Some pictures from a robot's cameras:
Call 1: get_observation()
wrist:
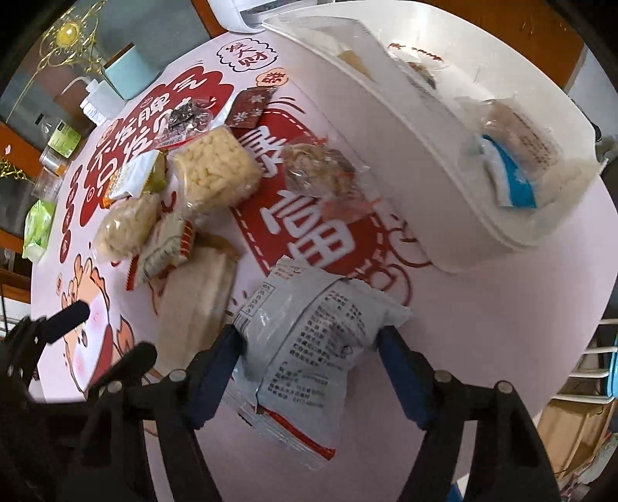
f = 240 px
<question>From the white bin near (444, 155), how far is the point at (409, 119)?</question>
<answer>Best guess: 0.9 inches.</answer>
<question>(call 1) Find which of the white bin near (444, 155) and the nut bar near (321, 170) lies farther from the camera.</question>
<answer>I think the nut bar.</answer>
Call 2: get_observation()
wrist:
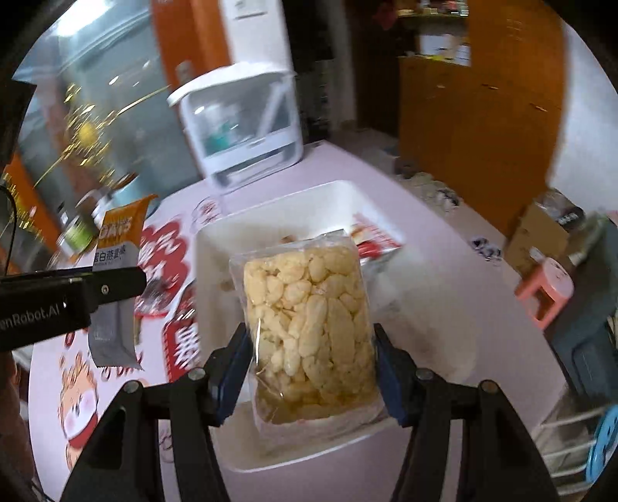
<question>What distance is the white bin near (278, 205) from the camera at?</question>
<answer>The depth is 13.6 inches.</answer>
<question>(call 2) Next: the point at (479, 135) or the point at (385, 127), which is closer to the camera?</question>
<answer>The point at (479, 135) is nearer.</answer>
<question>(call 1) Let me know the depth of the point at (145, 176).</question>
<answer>It's 6.9 inches away.</answer>
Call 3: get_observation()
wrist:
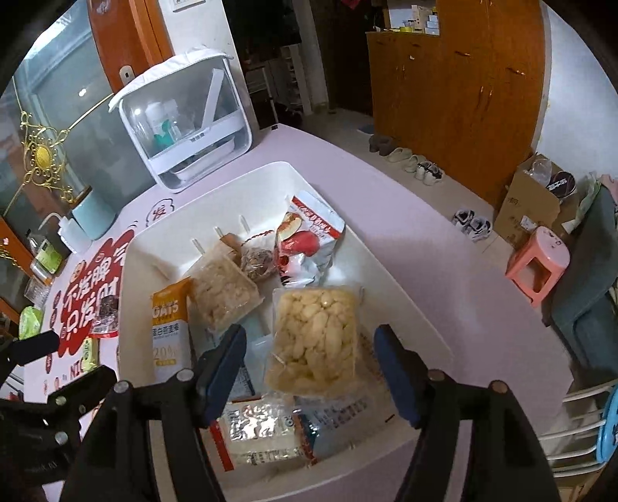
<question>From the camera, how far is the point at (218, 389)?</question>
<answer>Somewhere near 2.9 inches.</answer>
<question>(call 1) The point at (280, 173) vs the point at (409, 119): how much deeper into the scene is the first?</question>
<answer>Approximately 4.2 inches.</answer>
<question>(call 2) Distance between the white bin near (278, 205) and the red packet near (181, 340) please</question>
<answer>Roughly 9.9 inches.</answer>
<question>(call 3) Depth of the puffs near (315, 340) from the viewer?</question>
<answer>Looks like 6.0 inches.</answer>
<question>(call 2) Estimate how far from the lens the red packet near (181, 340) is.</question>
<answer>12.0 inches or so.</answer>
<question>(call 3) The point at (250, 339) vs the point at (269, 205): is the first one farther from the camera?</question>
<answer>No</answer>
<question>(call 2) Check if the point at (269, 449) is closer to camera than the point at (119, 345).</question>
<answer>No</answer>
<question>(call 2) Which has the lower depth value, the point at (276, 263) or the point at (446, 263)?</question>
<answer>The point at (276, 263) is the nearer one.</answer>
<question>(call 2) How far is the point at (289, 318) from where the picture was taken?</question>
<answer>Roughly 4.1 inches from the viewpoint.</answer>
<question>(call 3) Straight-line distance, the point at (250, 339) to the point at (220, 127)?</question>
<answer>Best guess: 17.8 inches.</answer>
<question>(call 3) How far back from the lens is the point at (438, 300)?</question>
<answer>9.1 inches, roughly.</answer>
